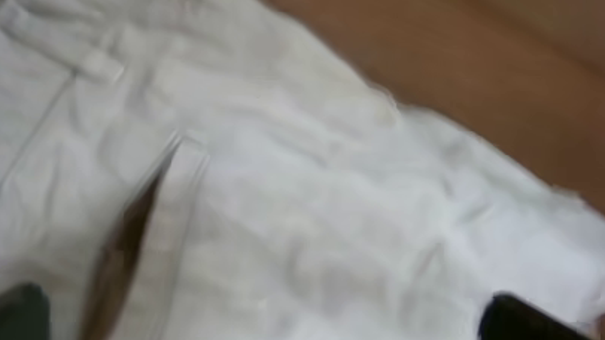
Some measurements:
Query: At what distance from the camera does pixel (176, 120) appear (inches)? A rough figure will do. Number only.
Result: 10
Query: Please estimate how far pixel (158, 29) lies from pixel (18, 93). Answer in inches. A rough figure will do. Number only.
Result: 3
Query: Find the depth of pixel (93, 11). Answer in inches. A rough figure will do. Number only.
Result: 9
Query: Find the depth of pixel (251, 105). Answer in inches. A rough figure will do. Number only.
Result: 10
Query: Estimate the camera's range to pixel (18, 93). Answer in inches. A rough figure will do. Number only.
Result: 9
